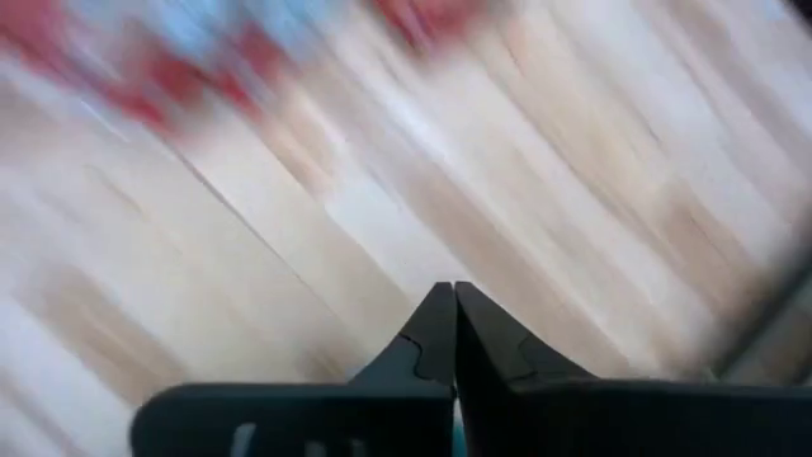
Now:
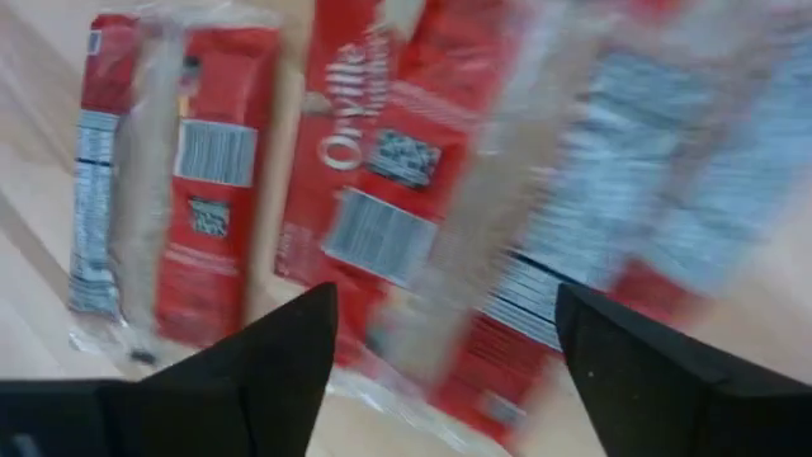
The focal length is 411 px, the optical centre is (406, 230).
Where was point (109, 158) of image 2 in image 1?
out of view
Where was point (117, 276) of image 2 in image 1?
out of view
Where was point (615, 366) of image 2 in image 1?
on the gripper
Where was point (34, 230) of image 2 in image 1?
out of view
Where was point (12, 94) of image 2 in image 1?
out of view
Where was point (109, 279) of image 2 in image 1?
out of view
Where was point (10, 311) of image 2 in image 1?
out of view
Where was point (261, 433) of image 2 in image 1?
on the gripper
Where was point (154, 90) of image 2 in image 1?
out of view
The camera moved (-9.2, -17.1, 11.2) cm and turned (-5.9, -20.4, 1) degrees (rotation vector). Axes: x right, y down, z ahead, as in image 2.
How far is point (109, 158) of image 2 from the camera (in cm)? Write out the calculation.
Match in image 1: out of view, so can't triangulate
Depth ≈ 20.7 cm
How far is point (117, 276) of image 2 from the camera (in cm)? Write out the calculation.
Match in image 1: out of view, so can't triangulate
Depth ≈ 21.1 cm
